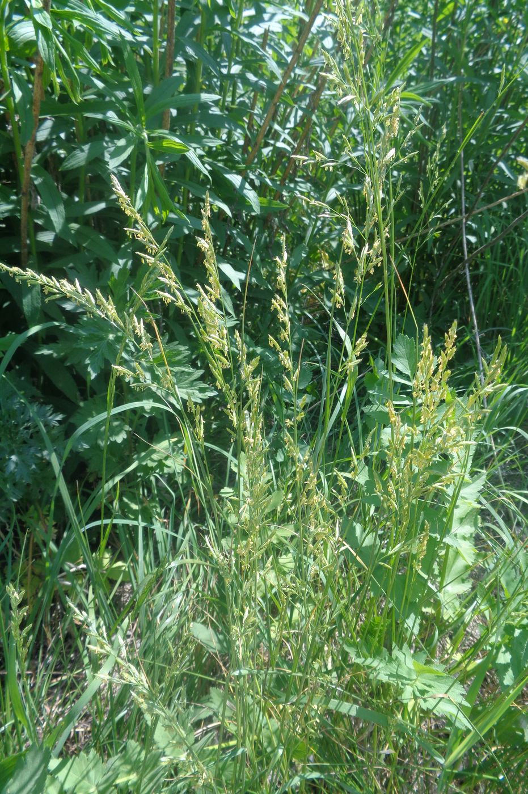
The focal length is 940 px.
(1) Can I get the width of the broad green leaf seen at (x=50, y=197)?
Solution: 2.7 cm.
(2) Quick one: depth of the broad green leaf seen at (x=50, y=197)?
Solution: 135.2 cm.
